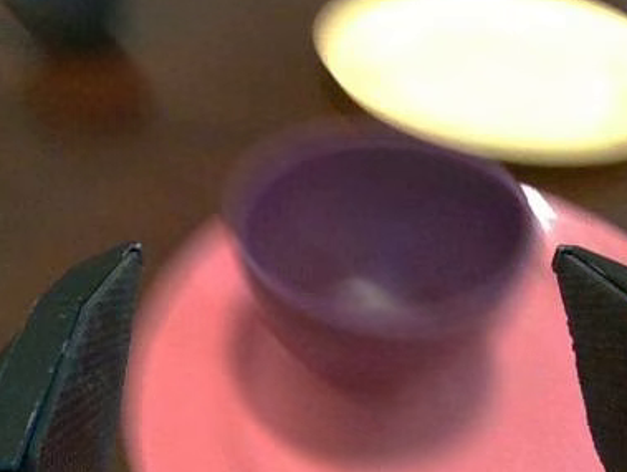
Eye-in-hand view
- point (366, 404) distance from point (114, 371) (centimeters): 13
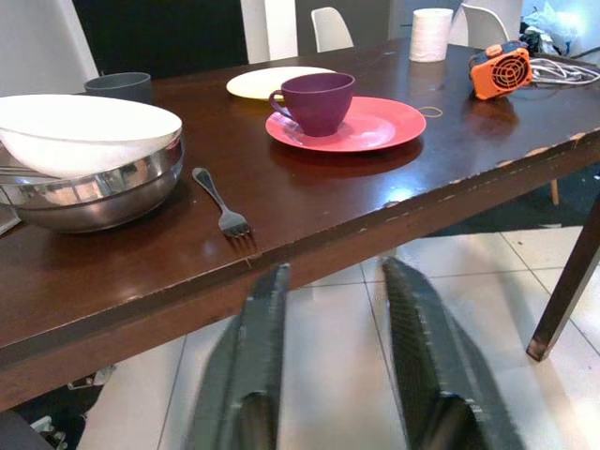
- point (142, 158) distance from point (268, 128) (centimeters): 21
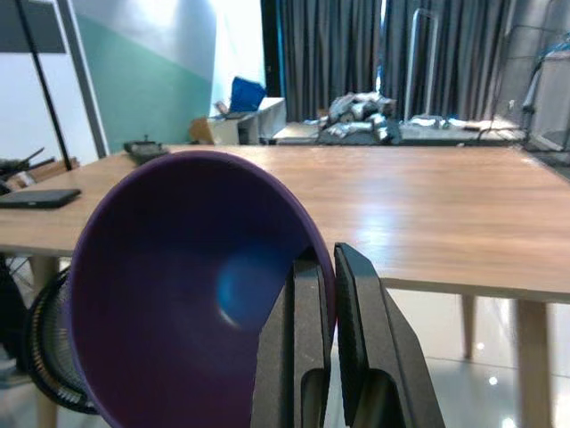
- point (130, 218) distance from point (295, 347) (centimeters): 7
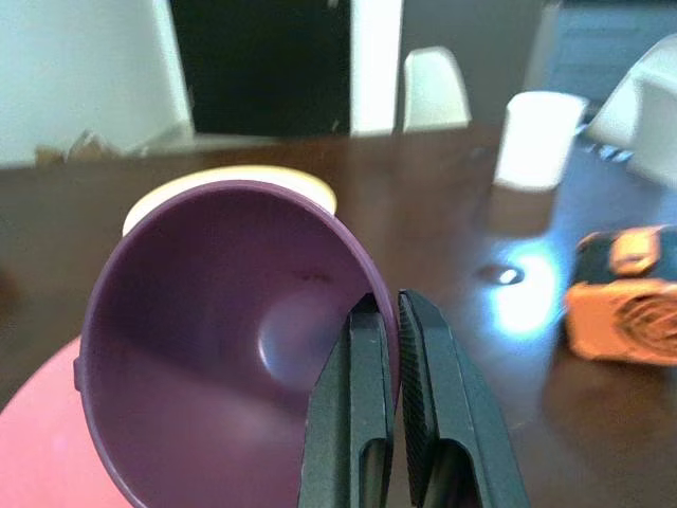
- point (451, 219) distance from point (6, 443) (centimeters): 37
